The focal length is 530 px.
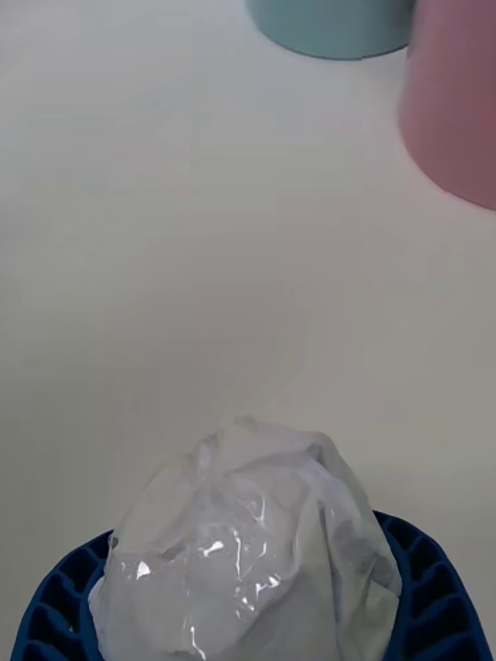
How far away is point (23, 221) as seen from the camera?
1.118 ft

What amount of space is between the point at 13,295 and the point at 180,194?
0.12m

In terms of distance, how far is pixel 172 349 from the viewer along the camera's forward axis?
0.29 m

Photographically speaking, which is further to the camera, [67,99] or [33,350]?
[67,99]

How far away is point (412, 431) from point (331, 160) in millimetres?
180

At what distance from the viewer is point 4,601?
0.24m

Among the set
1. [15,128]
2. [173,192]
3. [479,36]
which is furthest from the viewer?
[15,128]

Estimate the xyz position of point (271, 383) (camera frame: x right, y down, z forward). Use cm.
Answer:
(1.3, 2.8, 27.4)

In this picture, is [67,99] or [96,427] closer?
[96,427]

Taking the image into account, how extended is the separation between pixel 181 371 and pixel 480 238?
185 mm

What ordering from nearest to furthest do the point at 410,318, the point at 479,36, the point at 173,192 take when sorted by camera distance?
1. the point at 479,36
2. the point at 410,318
3. the point at 173,192

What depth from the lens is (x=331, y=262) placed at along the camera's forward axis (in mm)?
304

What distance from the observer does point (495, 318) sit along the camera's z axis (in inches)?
10.95

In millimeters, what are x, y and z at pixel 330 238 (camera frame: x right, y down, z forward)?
(48, -53, 311)

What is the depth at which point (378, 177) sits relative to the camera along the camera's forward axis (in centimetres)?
32.9

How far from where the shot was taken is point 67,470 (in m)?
0.26

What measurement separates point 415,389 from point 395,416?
0.061 ft

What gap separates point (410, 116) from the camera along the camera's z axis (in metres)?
0.32

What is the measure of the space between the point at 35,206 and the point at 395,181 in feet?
0.75

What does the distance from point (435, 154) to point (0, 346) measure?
0.897ft

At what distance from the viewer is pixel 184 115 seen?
1.213ft

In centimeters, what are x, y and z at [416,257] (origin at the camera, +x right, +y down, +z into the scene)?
(9.6, -4.1, 30.0)

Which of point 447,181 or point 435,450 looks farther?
point 447,181
